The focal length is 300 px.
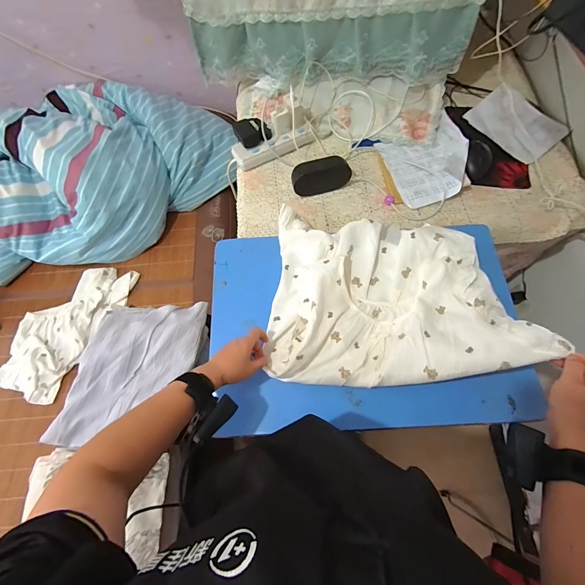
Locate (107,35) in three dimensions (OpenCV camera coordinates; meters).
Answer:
(-0.638, -0.886, 1.038)

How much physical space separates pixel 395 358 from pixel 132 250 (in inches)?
37.07

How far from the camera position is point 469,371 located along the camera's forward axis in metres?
0.473

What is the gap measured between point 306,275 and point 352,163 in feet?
1.198

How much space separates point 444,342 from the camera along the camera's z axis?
1.650ft

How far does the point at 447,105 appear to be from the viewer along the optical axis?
0.821 m

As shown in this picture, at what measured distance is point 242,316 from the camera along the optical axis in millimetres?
625

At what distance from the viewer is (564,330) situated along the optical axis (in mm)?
808

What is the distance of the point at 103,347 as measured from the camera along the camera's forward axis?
635 mm

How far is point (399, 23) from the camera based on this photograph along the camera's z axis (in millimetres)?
684

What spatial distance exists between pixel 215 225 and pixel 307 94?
0.531 m

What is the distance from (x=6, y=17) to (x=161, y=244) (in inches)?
32.72

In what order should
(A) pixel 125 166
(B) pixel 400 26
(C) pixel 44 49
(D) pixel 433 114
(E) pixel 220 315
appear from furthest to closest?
(C) pixel 44 49
(A) pixel 125 166
(D) pixel 433 114
(B) pixel 400 26
(E) pixel 220 315

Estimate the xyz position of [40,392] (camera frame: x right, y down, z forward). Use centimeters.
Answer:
(-76.7, 30.4, 91.6)

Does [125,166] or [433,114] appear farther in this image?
[125,166]

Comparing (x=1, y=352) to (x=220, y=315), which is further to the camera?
(x=1, y=352)

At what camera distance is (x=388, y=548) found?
17.3 centimetres

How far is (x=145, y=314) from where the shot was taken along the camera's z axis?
0.691m

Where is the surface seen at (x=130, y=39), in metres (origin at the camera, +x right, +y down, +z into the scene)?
(-0.561, -0.874, 1.042)

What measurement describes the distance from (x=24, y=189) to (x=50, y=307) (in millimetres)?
388

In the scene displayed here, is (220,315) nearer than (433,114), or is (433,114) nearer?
(220,315)

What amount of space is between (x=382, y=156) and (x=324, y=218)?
0.757ft

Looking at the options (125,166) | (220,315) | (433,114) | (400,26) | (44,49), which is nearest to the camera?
(220,315)
